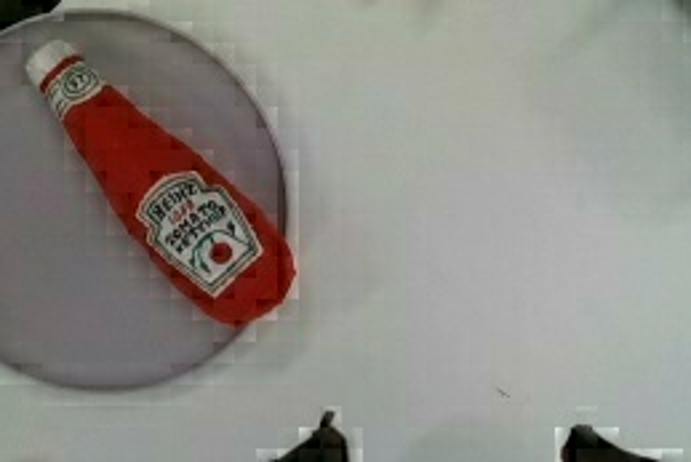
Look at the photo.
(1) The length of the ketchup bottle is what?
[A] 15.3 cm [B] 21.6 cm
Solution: [B]
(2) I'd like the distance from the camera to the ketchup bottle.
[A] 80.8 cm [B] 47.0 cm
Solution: [B]
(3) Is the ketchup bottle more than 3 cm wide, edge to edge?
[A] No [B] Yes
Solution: [B]
